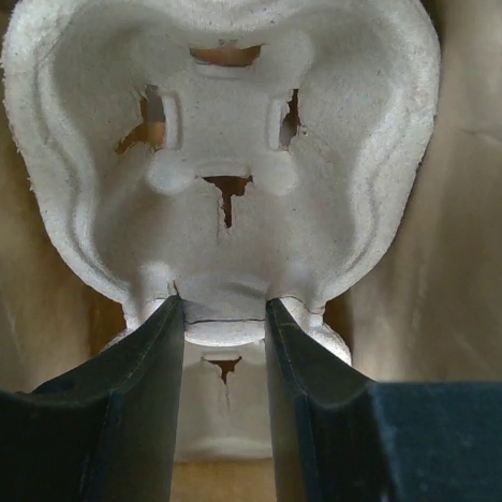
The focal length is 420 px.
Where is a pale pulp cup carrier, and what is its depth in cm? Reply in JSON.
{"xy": [220, 151], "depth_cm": 14.7}
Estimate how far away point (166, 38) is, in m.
0.115
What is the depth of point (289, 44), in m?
0.117
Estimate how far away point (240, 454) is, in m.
0.191
